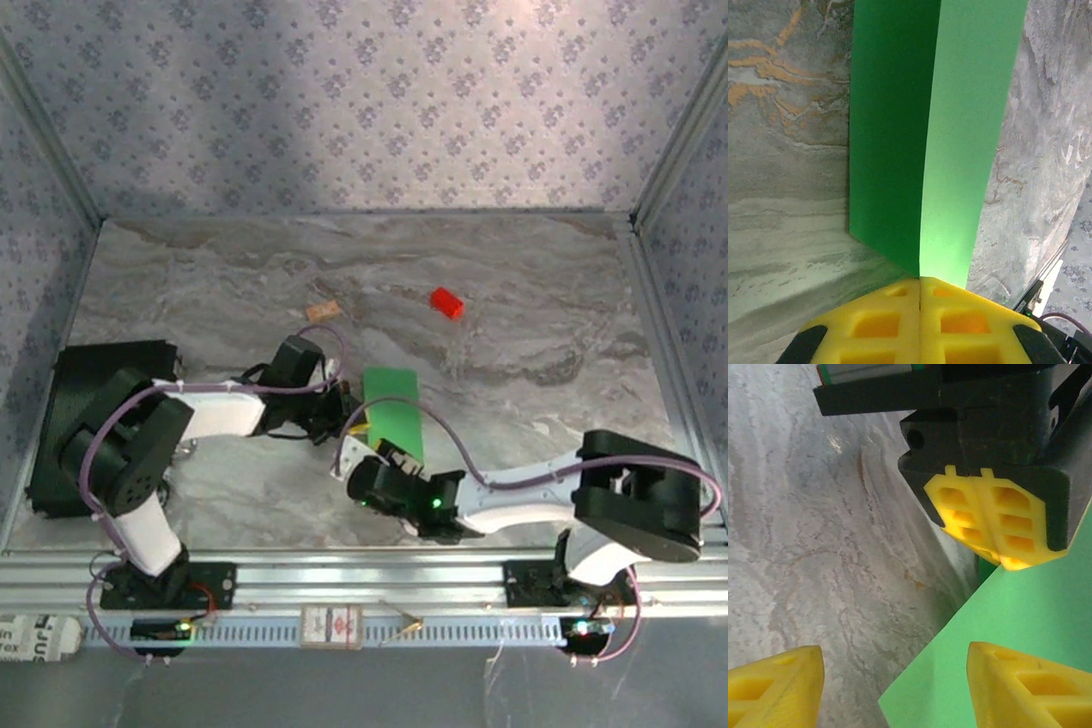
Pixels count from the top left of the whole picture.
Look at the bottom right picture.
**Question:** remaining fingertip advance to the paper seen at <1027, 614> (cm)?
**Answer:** 4.2 cm

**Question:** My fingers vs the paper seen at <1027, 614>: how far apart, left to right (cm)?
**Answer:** 6.3 cm to the right

